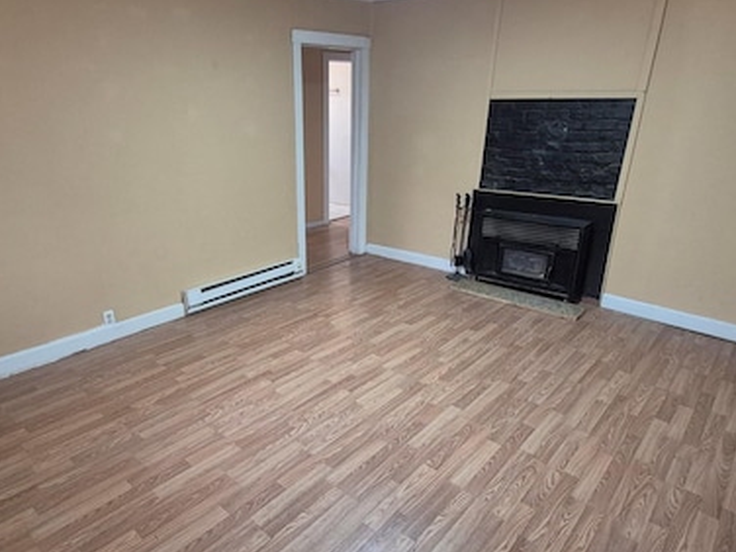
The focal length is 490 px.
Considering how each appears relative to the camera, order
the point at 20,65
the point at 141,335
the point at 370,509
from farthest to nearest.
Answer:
the point at 141,335 → the point at 20,65 → the point at 370,509

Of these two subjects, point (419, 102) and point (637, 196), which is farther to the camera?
point (419, 102)

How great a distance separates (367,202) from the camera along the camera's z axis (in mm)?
5012

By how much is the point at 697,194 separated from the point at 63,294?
4.10 metres

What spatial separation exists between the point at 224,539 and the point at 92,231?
6.83 feet

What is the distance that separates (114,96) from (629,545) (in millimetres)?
3380

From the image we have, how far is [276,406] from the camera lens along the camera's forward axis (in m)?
2.54

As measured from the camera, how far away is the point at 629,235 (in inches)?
146

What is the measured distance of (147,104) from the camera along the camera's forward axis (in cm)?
302

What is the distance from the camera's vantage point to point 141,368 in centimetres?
283

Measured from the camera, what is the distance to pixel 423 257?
4827 millimetres

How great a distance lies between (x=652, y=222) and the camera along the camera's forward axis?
3.60 meters

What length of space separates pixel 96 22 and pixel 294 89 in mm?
1565

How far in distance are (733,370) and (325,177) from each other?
445 cm

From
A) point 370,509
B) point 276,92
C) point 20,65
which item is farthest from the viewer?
point 276,92

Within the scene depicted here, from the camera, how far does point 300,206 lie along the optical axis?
424cm

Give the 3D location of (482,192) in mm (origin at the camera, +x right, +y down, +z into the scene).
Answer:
(948, -702, 4268)

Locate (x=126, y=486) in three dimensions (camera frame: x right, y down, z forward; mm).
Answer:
(-1025, 887, 1943)

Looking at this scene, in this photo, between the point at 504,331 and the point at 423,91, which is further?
the point at 423,91

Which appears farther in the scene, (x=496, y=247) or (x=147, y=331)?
(x=496, y=247)

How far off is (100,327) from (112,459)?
1246 mm

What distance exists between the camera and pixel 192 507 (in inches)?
73.4

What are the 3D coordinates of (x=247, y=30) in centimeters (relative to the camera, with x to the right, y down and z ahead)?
(-89, -177, 351)
